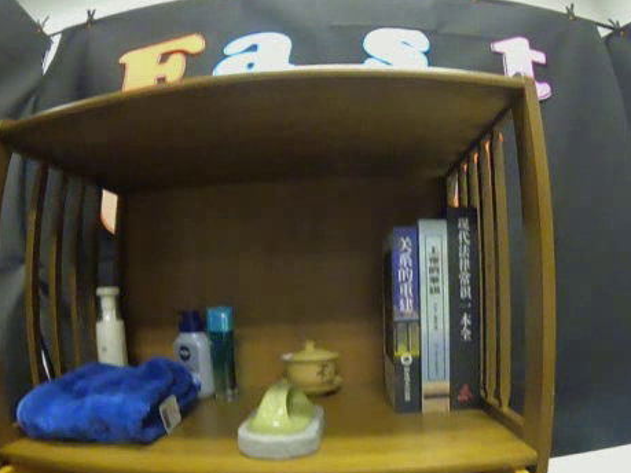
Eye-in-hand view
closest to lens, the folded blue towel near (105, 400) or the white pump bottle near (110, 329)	The folded blue towel.
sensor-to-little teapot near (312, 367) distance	624mm.
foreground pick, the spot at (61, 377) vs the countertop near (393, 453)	The countertop near (393, 453).
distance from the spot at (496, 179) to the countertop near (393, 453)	367mm.
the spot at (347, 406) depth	553mm.
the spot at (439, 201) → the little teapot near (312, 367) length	390mm.
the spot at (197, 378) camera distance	639mm.
